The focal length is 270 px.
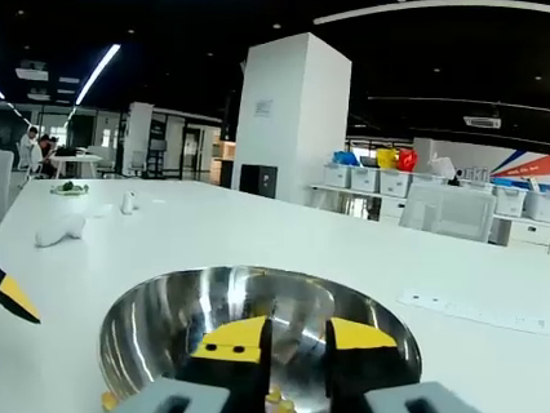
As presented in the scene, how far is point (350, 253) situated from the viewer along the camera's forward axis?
618 mm

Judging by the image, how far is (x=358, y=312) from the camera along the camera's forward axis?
0.195 metres

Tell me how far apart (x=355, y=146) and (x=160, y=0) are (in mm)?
5117

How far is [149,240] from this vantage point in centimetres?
55.6

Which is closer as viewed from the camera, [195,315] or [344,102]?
[195,315]

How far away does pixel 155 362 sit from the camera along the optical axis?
0.504ft

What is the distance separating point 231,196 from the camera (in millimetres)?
1356

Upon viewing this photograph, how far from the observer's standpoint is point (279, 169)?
2.911m

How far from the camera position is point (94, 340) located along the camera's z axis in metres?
0.215

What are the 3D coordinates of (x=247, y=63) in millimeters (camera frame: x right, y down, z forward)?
(-404, -1906, 3305)

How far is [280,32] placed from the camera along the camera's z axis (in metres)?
3.003

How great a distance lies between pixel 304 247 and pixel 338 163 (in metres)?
2.163

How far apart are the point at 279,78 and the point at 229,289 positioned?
311.8 cm

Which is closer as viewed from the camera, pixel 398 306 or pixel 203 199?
pixel 398 306

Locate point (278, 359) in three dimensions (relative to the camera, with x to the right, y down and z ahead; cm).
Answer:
(0.0, 11.9, 18.9)

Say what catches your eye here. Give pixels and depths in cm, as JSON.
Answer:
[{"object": "bowl", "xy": [151, 331], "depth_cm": 17.1}, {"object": "white pillar", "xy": [289, 118], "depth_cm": 282.1}]

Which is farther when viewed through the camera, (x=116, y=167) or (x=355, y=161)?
(x=116, y=167)

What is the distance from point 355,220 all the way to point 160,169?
548.8cm
